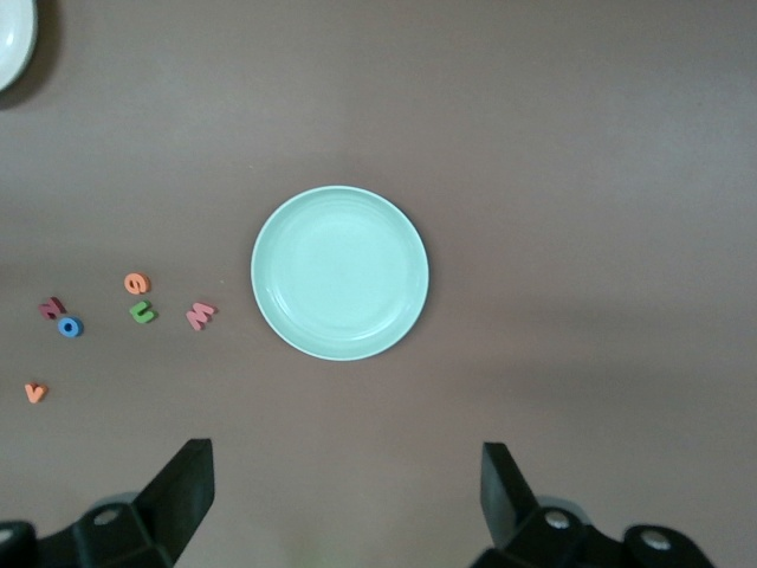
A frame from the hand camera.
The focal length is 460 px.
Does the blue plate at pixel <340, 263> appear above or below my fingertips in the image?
above
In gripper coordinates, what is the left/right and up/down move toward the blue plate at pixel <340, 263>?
0.033 m left and 0.043 m up
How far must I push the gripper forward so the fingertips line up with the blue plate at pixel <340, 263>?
0.372 m
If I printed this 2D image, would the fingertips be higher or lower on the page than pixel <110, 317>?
lower
